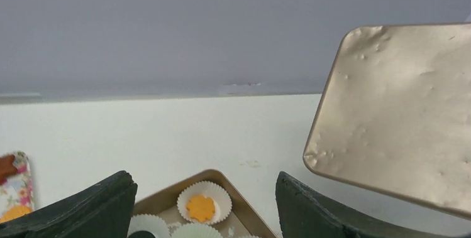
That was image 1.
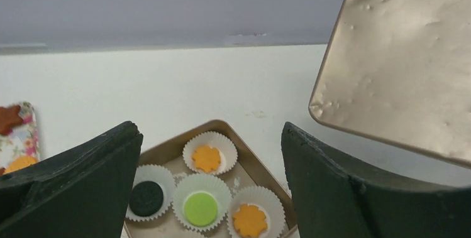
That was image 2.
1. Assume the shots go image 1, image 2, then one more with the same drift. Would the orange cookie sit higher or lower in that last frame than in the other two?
higher
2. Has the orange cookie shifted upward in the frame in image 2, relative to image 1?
yes
